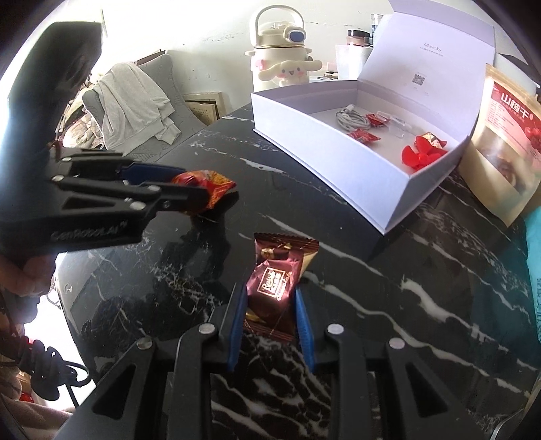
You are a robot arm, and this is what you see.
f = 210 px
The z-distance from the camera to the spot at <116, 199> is 0.08 m.
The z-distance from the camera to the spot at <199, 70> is 0.69 m.
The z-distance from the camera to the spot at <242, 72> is 0.62 m.
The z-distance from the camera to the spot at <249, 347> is 0.11 m.
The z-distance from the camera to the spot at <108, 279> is 0.15 m.
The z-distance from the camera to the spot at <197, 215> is 0.18 m.
